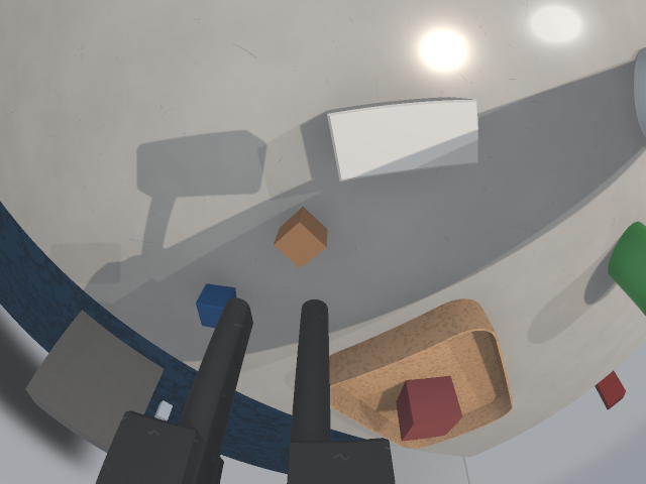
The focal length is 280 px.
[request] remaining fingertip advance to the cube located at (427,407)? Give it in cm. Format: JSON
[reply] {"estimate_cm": 5.2}
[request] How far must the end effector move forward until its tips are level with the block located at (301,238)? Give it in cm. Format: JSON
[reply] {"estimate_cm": 6.3}
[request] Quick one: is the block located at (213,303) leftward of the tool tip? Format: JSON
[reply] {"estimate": true}
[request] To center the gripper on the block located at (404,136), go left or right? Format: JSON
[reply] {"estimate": "right"}
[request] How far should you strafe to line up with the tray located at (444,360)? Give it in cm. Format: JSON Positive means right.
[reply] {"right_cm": 13.5}
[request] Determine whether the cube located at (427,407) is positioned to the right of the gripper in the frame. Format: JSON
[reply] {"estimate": true}
